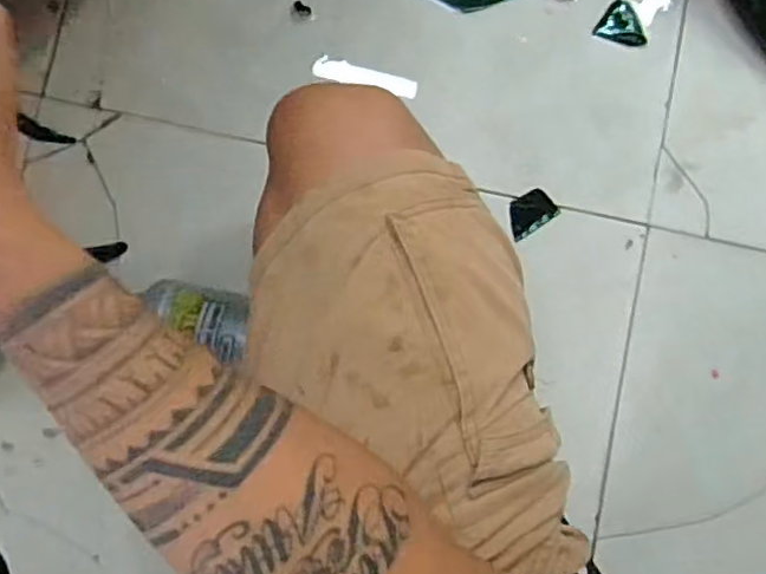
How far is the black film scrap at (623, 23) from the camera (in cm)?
74.3
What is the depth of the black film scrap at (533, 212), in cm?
71.8
